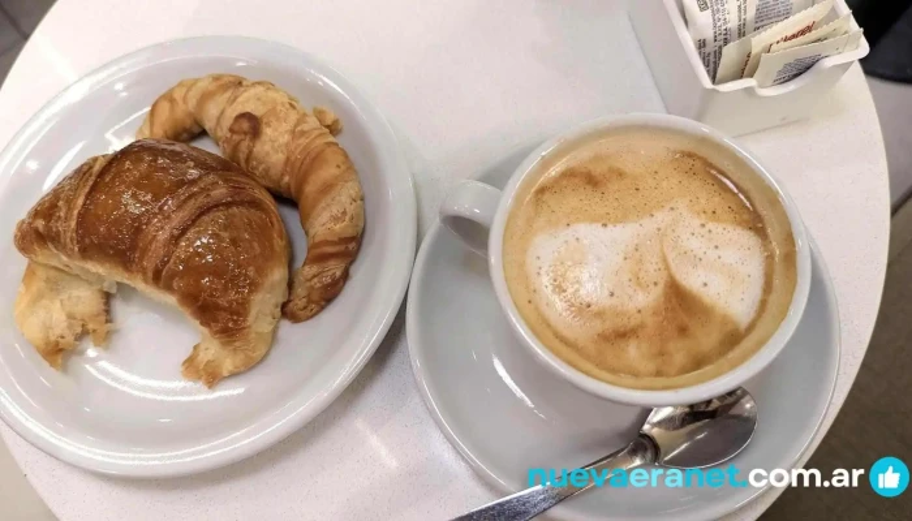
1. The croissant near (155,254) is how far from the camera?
383 mm
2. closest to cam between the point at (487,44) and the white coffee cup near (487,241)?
the white coffee cup near (487,241)
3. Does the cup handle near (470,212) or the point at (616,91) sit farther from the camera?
the point at (616,91)
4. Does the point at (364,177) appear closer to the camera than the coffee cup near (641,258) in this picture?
no
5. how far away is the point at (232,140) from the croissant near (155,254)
62 mm
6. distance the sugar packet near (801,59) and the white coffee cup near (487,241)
143 mm
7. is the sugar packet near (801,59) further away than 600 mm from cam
no
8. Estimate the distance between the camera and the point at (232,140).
415 mm
